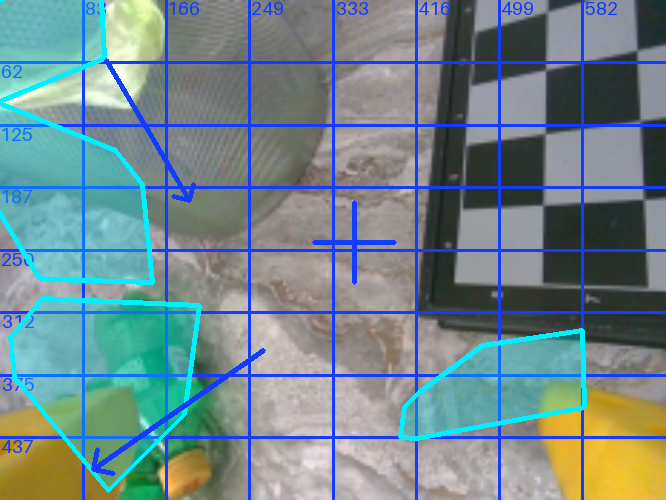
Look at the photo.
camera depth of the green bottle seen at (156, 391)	28 cm
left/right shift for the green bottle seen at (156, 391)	12 cm to the left
